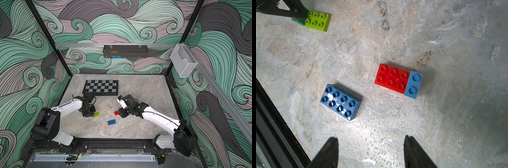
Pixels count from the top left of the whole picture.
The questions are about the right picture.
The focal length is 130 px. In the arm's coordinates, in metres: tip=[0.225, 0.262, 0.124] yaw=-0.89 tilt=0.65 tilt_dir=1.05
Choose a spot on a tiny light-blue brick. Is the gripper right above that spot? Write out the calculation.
Tiny light-blue brick: at (413, 84)
Spot straight below the gripper: (388, 114)
Error right in the image ≈ 0.036 m
Error up in the image ≈ 0.041 m
Image right, in the arm's axes = (cos(yaw), sin(yaw)) = (cos(-0.89), sin(-0.89)) = (0.629, -0.777)
Image up, in the arm's axes = (-sin(yaw), cos(yaw)) = (0.777, 0.629)
Move = error right * image right + error up * image up = 0.036 * (0.629, -0.777) + 0.041 * (0.777, 0.629) = (0.055, -0.002) m
Goal = tip + move = (0.225, 0.262) + (0.055, -0.002) = (0.280, 0.260) m
Length of the move = sqrt(0.055^2 + (-0.002)^2) = 0.055 m
Lined up (within 0.02 m)? 0.055 >= 0.02, so no
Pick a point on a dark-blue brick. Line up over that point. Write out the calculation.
Dark-blue brick: at (340, 102)
Spot straight below the gripper: (388, 114)
Error right in the image ≈ -0.075 m
Error up in the image ≈ 0.016 m
Image right, in the arm's axes = (cos(yaw), sin(yaw)) = (cos(-0.89), sin(-0.89)) = (0.629, -0.777)
Image up, in the arm's axes = (-sin(yaw), cos(yaw)) = (0.777, 0.629)
Move = error right * image right + error up * image up = -0.075 * (0.629, -0.777) + 0.016 * (0.777, 0.629) = (-0.035, 0.068) m
Goal = tip + move = (0.225, 0.262) + (-0.035, 0.068) = (0.190, 0.330) m
Length of the move = sqrt((-0.035)^2 + 0.068^2) = 0.076 m
Lined up to begin with (within 0.02 m)? 0.076 >= 0.02, so no
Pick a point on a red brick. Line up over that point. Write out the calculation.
Red brick: at (391, 78)
Spot straight below the gripper: (388, 114)
Error right in the image ≈ 0.008 m
Error up in the image ≈ 0.051 m
Image right, in the arm's axes = (cos(yaw), sin(yaw)) = (cos(-0.89), sin(-0.89)) = (0.629, -0.777)
Image up, in the arm's axes = (-sin(yaw), cos(yaw)) = (0.777, 0.629)
Move = error right * image right + error up * image up = 0.008 * (0.629, -0.777) + 0.051 * (0.777, 0.629) = (0.045, 0.026) m
Goal = tip + move = (0.225, 0.262) + (0.045, 0.026) = (0.270, 0.288) m
Length of the move = sqrt(0.045^2 + 0.026^2) = 0.052 m
Lined up to begin with (within 0.02 m)? 0.052 >= 0.02, so no
